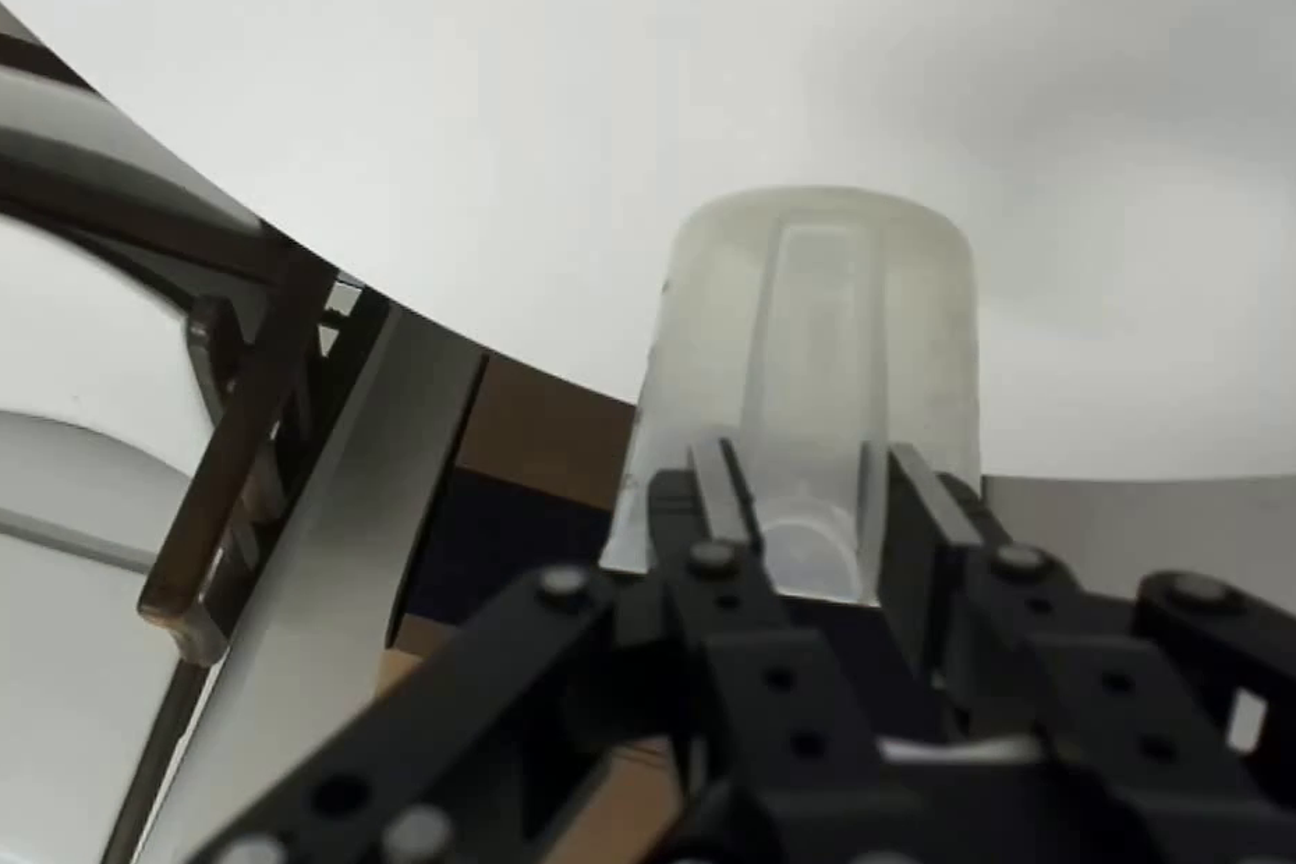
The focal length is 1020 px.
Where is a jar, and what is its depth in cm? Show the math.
Position in the image: (821, 340)
Edges: (646, 366), (978, 416)
Apparent size = √((978 - 646)² + (416 - 366)²) = 336 px
True size ≈ 6.1 cm
Depth = focal length · true size / apparent size = 1020 · 6.1 / 336 = 18.5 cm
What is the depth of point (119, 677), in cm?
113.9
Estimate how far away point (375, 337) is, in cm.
132.0
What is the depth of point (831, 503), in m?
0.165
